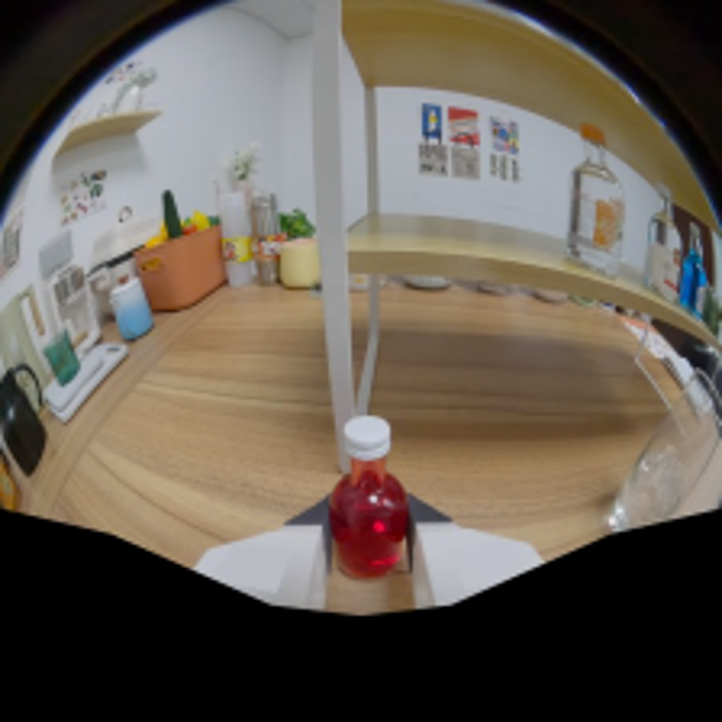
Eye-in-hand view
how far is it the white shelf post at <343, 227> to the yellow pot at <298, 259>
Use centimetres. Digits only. 43.4
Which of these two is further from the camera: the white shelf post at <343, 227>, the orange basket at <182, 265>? orange basket
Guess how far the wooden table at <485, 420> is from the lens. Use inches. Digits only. 9.4
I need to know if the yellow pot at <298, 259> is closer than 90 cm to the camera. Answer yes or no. yes
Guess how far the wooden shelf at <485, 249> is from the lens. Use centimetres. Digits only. 11.5
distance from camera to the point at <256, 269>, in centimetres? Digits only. 55.5
